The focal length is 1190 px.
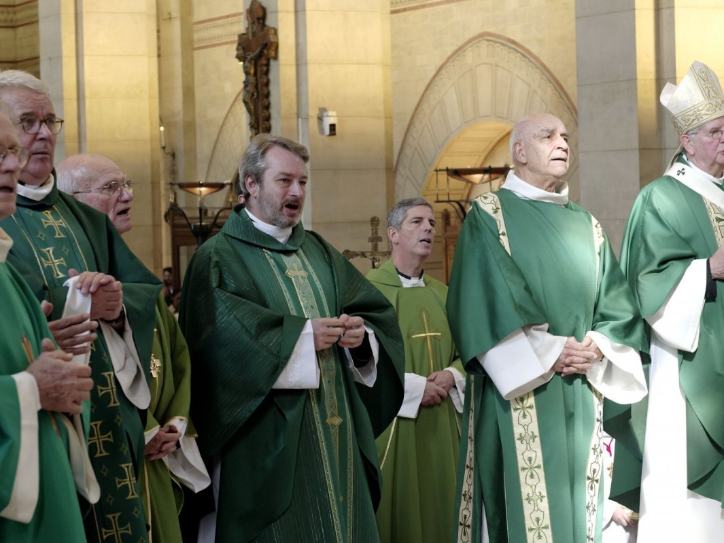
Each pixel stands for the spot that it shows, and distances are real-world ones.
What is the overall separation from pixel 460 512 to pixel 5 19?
661 inches

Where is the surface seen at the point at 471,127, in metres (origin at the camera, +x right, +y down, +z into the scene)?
(1.39, -1.82, 15.11)

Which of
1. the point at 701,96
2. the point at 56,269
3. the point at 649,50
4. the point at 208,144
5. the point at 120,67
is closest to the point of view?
the point at 56,269

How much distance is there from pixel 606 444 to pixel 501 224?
3.42ft

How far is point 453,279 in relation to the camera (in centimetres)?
490

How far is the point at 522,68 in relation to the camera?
1419cm

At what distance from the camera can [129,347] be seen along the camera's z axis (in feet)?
12.2

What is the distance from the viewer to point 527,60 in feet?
46.2

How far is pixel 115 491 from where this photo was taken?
11.8ft

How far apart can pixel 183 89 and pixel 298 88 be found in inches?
363

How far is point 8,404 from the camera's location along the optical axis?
9.08 feet

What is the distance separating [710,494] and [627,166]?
10.0ft

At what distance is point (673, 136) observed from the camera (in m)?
7.65

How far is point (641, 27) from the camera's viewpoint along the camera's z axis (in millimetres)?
7621

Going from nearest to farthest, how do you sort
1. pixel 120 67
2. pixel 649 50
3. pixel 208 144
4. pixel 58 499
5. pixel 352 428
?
pixel 58 499
pixel 352 428
pixel 649 50
pixel 120 67
pixel 208 144

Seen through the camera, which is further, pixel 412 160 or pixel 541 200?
pixel 412 160

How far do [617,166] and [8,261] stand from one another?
5.32 m

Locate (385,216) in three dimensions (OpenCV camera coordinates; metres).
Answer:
(0.20, -0.48, 10.31)

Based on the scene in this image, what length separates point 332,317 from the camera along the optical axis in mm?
4319

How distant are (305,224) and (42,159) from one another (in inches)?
263

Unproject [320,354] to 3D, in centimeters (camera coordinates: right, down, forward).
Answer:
(-15, 30, 432)

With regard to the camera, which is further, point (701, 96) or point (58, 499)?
point (701, 96)

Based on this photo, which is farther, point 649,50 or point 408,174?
point 408,174
